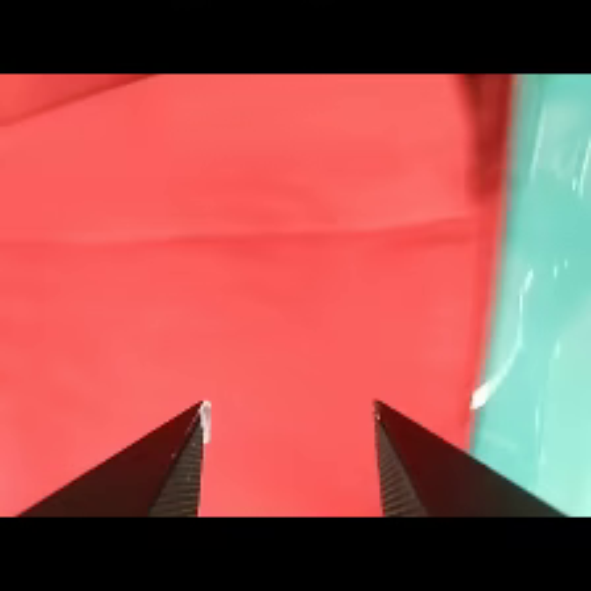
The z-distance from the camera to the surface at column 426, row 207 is 11 inches.
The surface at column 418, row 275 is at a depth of 11 inches.
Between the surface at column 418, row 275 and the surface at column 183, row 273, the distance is 5 inches.
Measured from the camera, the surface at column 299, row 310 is 12 inches away.
